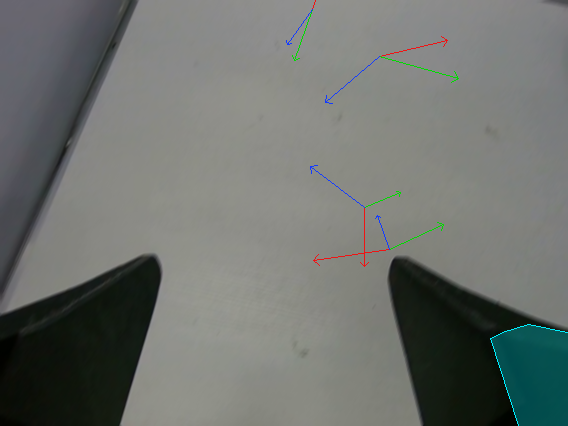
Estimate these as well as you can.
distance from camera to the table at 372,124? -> 0.463 m
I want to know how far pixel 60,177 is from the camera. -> 0.421 m
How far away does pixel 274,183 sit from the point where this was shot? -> 0.429 m
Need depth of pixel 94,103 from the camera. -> 0.455 m
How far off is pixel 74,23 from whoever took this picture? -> 0.473 m
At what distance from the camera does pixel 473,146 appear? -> 0.463 m
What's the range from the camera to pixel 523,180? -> 0.452 m
